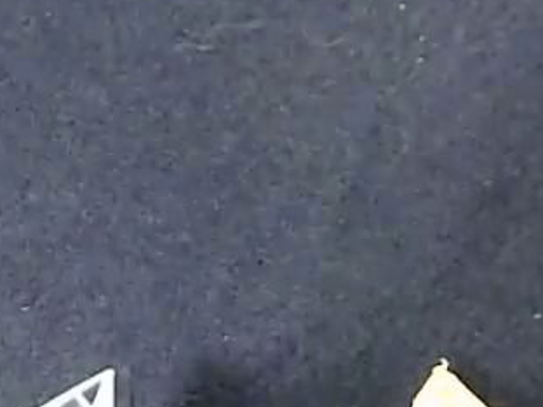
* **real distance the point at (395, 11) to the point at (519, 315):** 6.3 cm
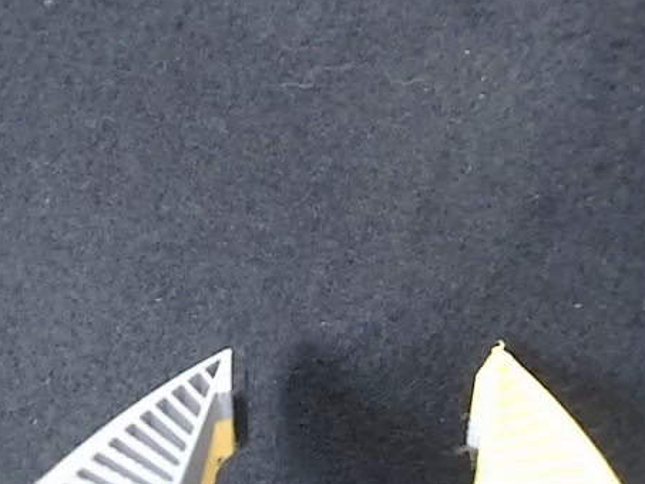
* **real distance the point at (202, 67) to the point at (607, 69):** 9.6 cm
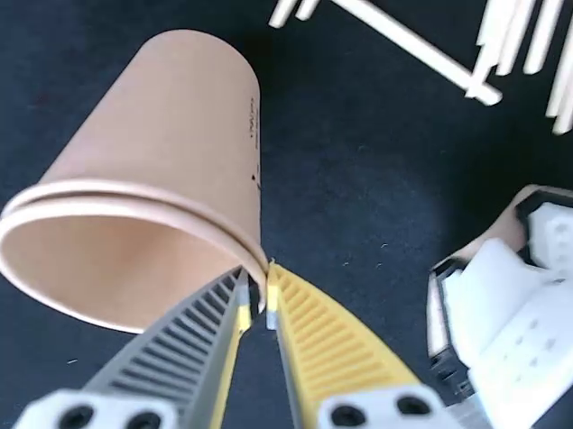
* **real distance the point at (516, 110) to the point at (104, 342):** 30.3 cm
